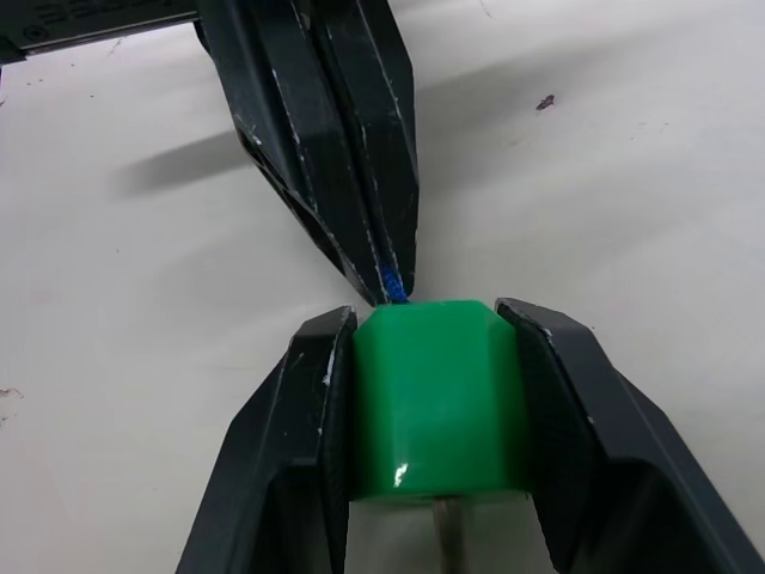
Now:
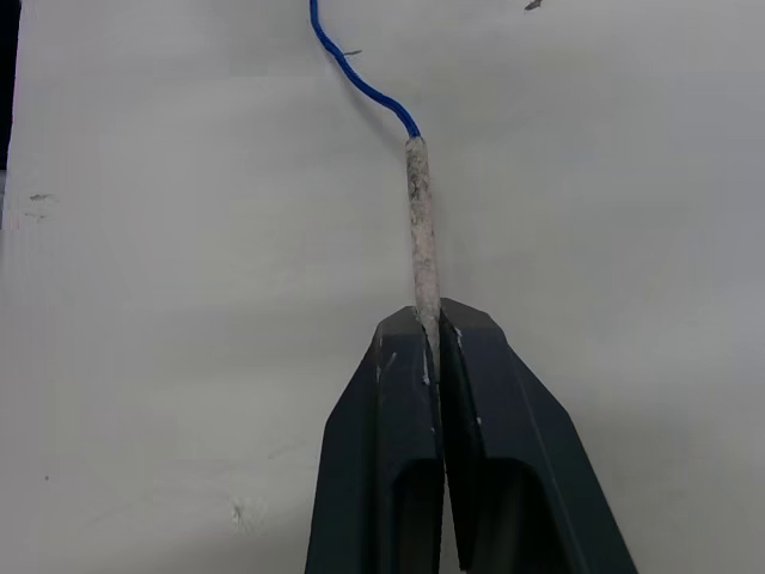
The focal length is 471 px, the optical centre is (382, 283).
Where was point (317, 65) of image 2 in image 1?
hidden
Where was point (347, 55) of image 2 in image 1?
hidden
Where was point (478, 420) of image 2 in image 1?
on the gripper
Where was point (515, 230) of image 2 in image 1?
hidden
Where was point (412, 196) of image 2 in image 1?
moved
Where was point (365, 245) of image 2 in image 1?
hidden
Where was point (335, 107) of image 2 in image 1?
hidden
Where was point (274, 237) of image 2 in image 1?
hidden
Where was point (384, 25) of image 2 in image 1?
hidden
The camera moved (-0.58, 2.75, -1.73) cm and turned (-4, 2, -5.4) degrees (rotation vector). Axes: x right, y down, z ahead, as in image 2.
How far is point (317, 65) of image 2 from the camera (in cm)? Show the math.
Same point in image 1: hidden, so can't triangulate
Depth by eye ≈ 14.5 cm
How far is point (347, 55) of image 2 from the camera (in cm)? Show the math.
Same point in image 1: hidden, so can't triangulate
Depth by eye ≈ 14.6 cm
